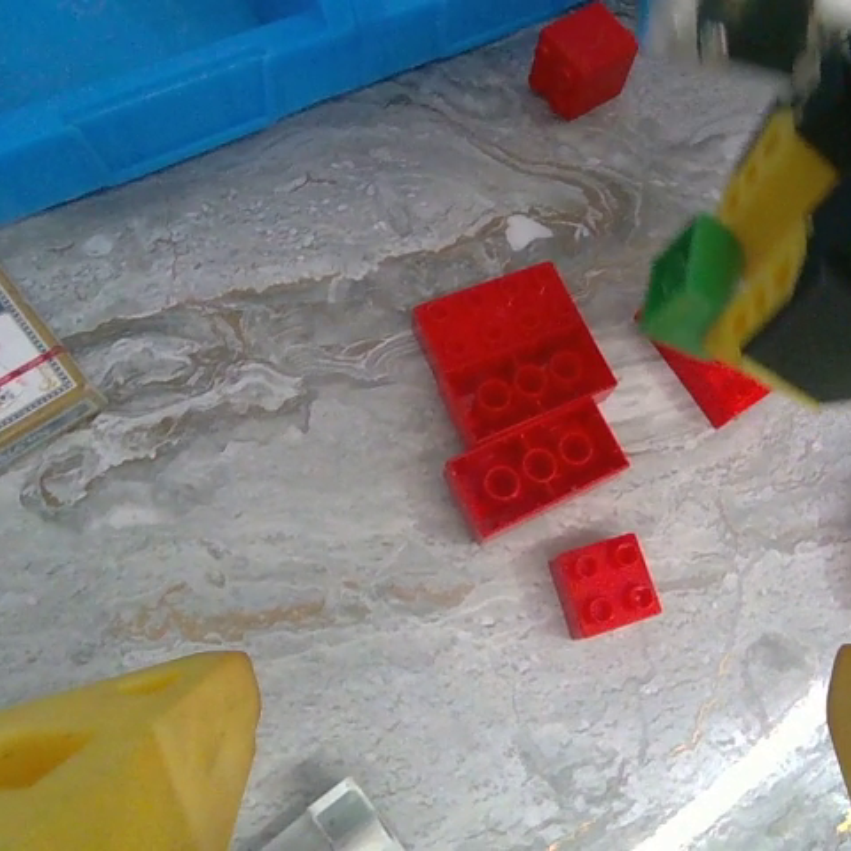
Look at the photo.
1. If the robot grabbed at the view's centre and missed the bright blue rectangular plastic tray located at (82, 96), which way should the next attempt move, left or right?
left
2. Which vertical line of a 3x3 composition grid lies farther from the bright blue rectangular plastic tray located at (82, 96): right or left?
right
